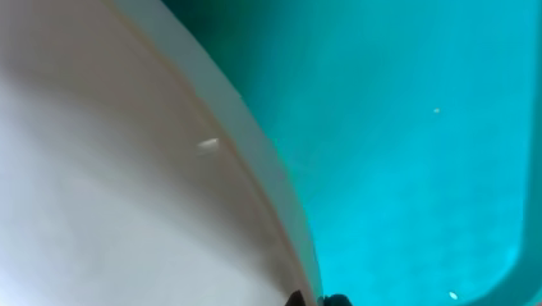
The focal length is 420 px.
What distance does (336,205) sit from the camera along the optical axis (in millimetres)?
175

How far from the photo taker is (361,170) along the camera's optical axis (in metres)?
0.166

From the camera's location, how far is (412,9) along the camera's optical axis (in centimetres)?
13.5

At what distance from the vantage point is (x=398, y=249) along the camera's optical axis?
0.627 ft

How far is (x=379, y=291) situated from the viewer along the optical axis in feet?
0.677

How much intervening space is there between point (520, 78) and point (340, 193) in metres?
0.084

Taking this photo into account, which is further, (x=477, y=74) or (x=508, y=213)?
(x=508, y=213)

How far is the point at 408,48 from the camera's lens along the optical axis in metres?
0.141

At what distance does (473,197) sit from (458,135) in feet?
0.120

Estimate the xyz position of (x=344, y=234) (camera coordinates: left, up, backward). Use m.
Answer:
(-0.033, -0.037, -0.184)

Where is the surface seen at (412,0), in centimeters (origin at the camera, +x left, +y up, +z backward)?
(-4.6, 5.0, -13.3)

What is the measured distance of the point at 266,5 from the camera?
0.132 m

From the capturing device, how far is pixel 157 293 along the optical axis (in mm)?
120

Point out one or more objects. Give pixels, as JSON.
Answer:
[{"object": "white plate", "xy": [77, 190]}]

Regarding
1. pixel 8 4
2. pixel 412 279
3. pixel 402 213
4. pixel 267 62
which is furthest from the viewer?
pixel 412 279

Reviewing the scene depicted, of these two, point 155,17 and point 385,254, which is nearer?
point 155,17

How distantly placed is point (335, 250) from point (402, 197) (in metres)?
0.039

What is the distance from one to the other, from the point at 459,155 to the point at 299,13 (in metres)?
0.089
